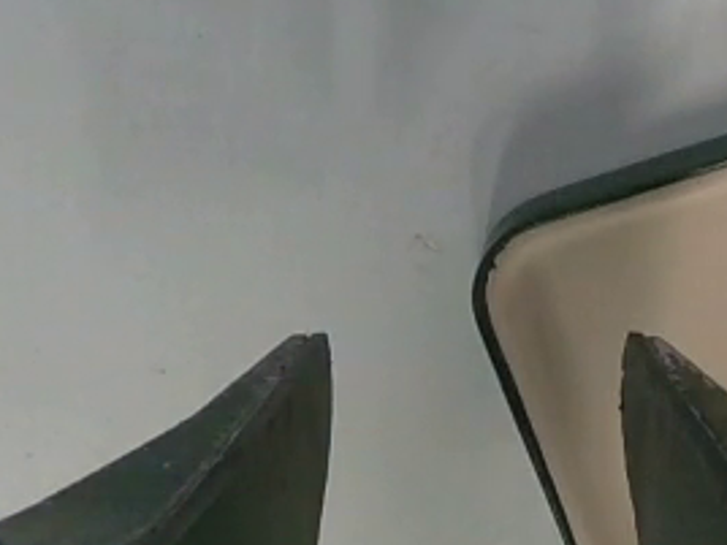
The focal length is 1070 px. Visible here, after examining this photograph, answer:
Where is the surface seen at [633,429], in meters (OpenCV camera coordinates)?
(0.036, 0.021, 0.139)

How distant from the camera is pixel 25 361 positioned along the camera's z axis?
200 millimetres

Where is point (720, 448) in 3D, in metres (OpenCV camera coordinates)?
(0.034, 0.017, 0.098)

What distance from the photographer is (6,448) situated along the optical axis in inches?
8.17

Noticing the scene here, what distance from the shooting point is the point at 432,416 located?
0.189 metres

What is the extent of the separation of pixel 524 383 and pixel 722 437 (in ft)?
0.272

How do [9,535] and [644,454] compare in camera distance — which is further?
[644,454]

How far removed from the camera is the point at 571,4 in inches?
6.26

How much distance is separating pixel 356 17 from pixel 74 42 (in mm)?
47

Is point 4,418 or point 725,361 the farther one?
point 4,418

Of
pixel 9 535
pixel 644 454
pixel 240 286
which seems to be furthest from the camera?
pixel 240 286

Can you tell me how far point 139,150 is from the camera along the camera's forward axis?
0.181 metres

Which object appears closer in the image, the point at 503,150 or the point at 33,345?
the point at 503,150

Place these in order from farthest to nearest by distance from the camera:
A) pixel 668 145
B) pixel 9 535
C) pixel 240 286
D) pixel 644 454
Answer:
pixel 240 286, pixel 668 145, pixel 644 454, pixel 9 535

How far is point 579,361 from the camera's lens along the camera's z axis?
0.180m

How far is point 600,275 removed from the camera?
174 mm

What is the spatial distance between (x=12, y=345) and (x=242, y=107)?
2.51 inches

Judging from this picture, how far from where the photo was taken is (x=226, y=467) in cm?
9.9

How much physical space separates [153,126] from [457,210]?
0.170ft

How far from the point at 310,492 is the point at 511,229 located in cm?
5.9

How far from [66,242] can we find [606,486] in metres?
0.104

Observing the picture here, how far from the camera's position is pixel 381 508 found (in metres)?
0.198

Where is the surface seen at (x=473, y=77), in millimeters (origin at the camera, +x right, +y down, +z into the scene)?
(17, -31, 166)
